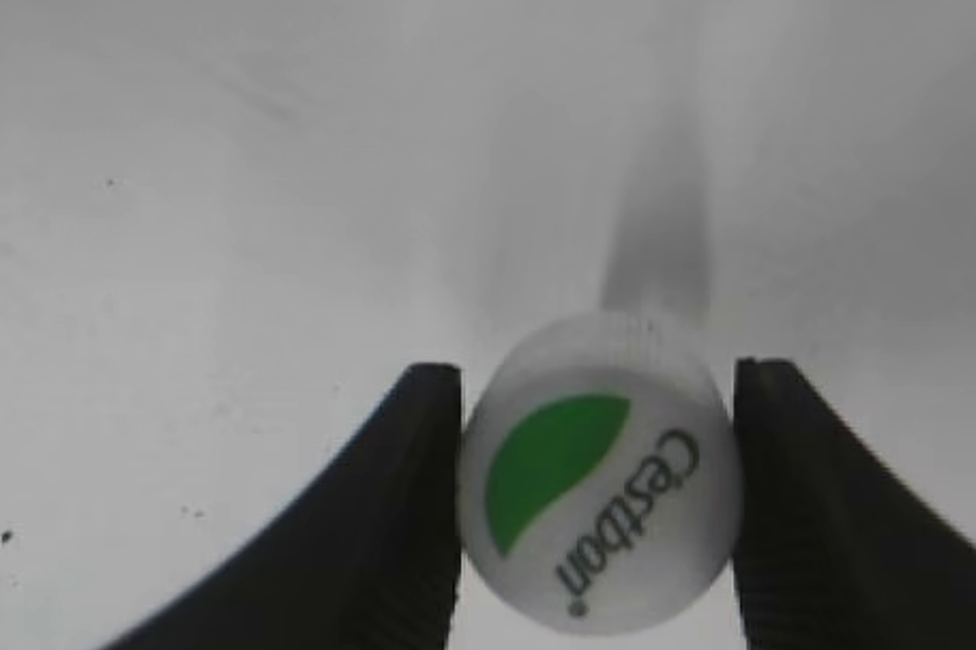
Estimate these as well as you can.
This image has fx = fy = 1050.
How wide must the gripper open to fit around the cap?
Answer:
approx. 0.030 metres
